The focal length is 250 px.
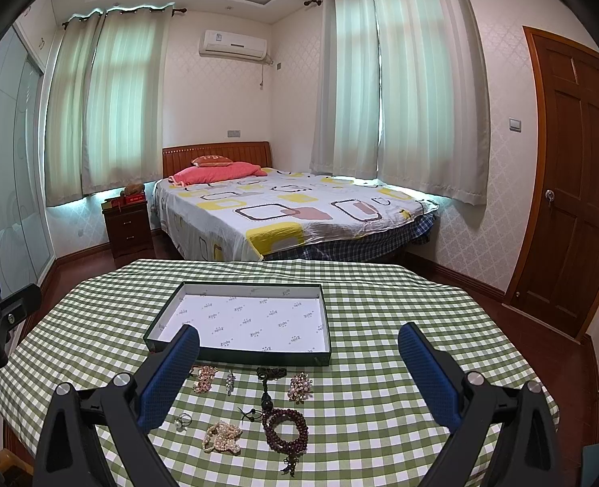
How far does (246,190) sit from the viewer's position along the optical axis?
60.14 inches

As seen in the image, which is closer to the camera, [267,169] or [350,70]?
[350,70]

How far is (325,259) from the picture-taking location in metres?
0.938

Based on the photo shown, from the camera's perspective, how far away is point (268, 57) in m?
2.476

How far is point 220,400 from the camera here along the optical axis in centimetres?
28.1

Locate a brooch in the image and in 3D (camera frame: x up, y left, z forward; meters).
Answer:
(300, 387), at (-0.201, -0.002, 0.303)

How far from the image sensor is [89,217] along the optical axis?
1.796 metres

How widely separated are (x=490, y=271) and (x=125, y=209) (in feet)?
9.596

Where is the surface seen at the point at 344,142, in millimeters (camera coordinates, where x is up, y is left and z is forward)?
(869, -379, 1954)

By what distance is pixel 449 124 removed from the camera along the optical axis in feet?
4.164

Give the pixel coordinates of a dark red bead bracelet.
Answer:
[286,429]

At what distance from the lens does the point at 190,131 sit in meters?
2.311

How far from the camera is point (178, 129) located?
2.210m

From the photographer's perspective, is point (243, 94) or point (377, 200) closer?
point (377, 200)

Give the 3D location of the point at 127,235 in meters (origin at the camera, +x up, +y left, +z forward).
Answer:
(0.101, 1.567, 1.850)

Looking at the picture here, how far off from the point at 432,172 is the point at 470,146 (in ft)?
1.114

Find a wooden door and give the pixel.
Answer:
(573, 184)

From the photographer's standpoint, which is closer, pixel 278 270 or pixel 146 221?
pixel 278 270

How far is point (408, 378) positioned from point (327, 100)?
2279 millimetres

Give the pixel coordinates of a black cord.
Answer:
[272, 373]

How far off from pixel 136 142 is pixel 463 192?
2.794 meters
